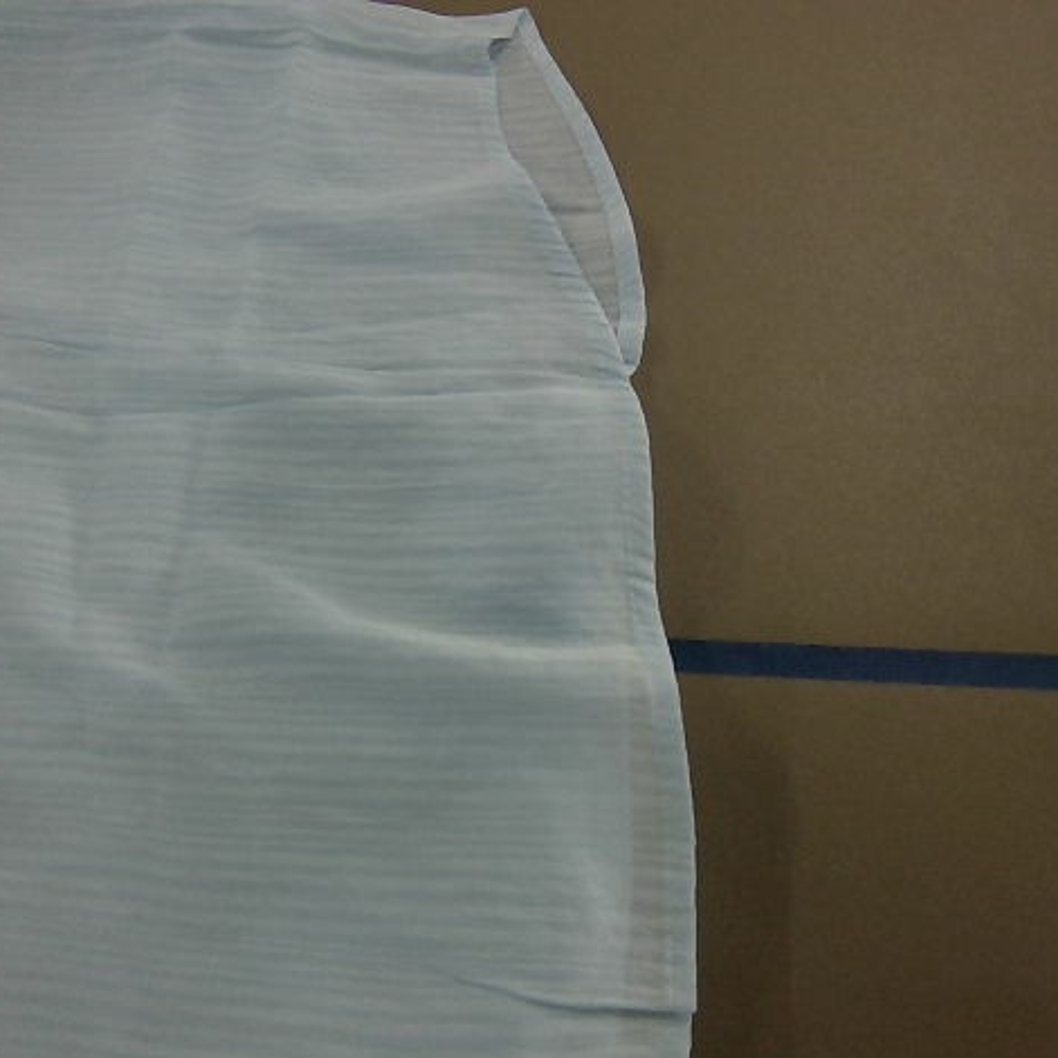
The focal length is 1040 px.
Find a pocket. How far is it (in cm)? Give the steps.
Pixel: (546, 133)
Edge pixels: (535, 211), (614, 173)
Apparent size = √((614 - 535)² + (211 - 173)²) = 88 px
Actual size ≈ 3.1 cm
Distance = focal length · actual size / apparent size = 1040 · 3.1 / 88 = 36.6 cm
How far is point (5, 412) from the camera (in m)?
0.35
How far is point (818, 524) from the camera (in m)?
0.30
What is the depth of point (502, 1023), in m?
0.26
